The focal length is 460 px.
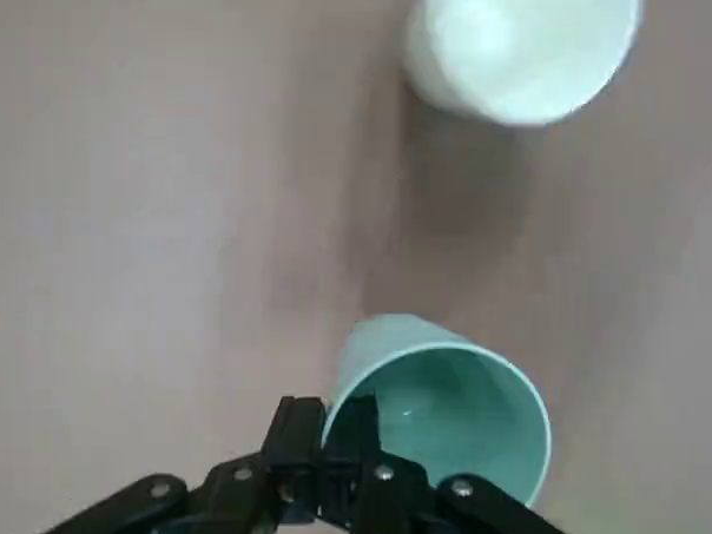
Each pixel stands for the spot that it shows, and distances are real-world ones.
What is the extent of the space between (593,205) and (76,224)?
284 millimetres

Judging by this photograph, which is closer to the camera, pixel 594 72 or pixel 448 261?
pixel 594 72

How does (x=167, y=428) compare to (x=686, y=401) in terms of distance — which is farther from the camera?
(x=686, y=401)

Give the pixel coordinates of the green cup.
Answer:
(449, 403)

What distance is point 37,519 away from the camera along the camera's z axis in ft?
0.881

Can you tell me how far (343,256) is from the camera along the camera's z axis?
0.254 meters

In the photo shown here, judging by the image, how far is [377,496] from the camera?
9.2cm

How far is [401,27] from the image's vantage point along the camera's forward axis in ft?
0.749

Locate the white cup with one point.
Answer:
[520, 51]

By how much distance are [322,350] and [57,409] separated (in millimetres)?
152

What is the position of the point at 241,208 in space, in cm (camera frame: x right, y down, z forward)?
(-6.0, -3.1, 23.9)

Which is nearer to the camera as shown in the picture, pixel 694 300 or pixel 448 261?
pixel 448 261

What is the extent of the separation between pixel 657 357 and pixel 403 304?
0.181 meters

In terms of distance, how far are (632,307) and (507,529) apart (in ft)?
0.827

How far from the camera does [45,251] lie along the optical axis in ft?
0.760

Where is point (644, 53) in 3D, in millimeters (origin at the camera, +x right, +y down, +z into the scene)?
(157, -116, 248)

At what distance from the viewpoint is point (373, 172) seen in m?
0.244

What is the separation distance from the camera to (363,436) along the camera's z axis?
0.396 feet

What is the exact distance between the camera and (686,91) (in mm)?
257
